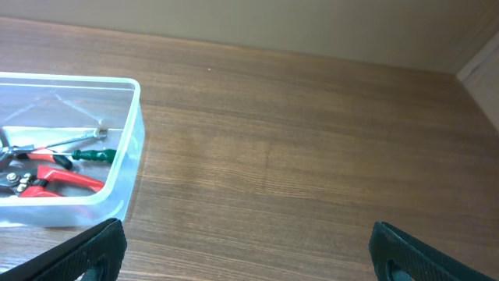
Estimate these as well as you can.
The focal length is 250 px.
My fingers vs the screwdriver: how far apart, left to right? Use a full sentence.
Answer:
The left-right offset of the screwdriver with respect to the end effector is 0.220 metres left.
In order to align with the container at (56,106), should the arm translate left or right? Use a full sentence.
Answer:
Horizontally, the container is offset from the gripper to the left.
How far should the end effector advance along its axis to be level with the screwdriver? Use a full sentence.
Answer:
Along the tool axis, the screwdriver sits beyond the tool tip by 0.244 metres.
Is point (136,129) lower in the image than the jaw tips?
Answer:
No.
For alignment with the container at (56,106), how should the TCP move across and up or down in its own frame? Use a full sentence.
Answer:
The sideways and vertical offset from the gripper's axis to the container at (56,106) is 0.286 metres left and 0.039 metres down.
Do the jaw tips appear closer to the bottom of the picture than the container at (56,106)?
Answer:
Yes.
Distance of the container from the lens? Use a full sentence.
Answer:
The camera is separated from the container by 0.372 metres.
